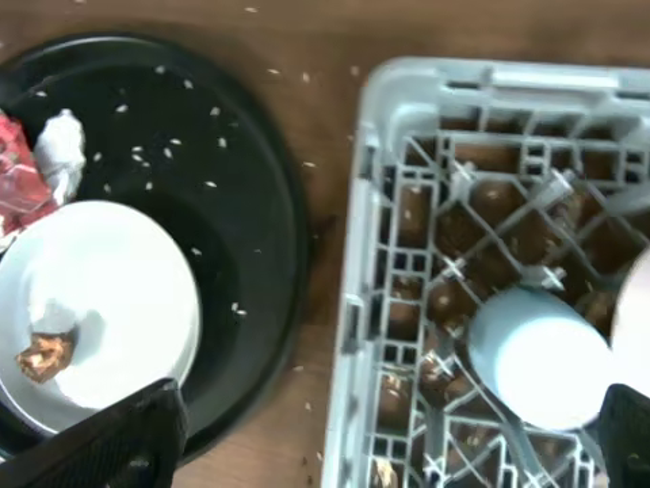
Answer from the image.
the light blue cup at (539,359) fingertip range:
147mm
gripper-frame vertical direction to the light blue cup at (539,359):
down
